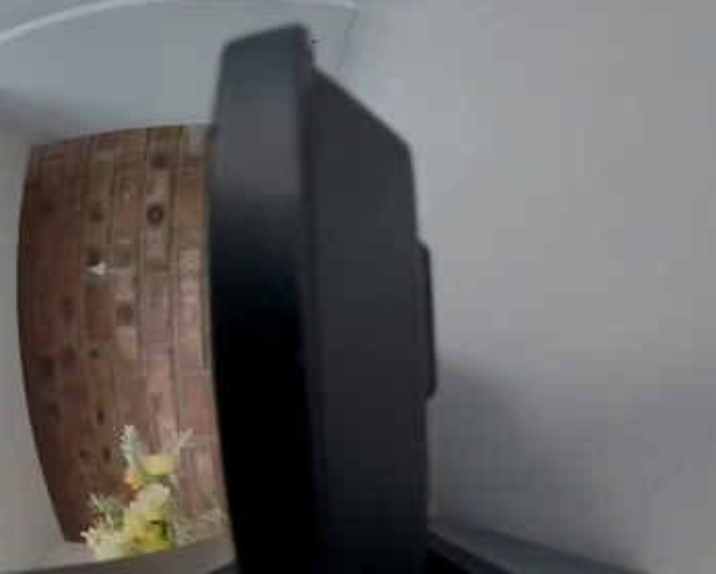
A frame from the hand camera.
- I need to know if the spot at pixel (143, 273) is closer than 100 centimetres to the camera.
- yes
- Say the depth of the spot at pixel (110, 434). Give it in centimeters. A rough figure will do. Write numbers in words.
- forty-three centimetres
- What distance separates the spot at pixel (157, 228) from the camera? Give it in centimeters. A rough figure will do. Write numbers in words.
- fifty centimetres
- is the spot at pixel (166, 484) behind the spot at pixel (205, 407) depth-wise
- no
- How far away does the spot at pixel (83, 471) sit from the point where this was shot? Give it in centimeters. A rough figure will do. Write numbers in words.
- forty-one centimetres
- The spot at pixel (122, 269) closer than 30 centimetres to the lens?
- no
